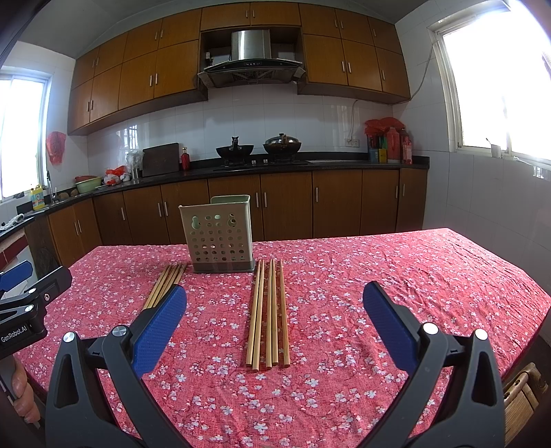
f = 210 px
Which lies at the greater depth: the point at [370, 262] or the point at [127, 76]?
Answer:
The point at [127, 76] is the farther one.
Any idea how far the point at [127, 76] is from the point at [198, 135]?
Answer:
Roughly 3.3 ft in a straight line.
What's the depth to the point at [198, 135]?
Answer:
6.1 ft.
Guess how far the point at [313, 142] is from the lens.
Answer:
It's roughly 6.6 ft from the lens.
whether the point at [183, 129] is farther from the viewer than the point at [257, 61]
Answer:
Yes.
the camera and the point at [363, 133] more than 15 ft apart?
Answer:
No.
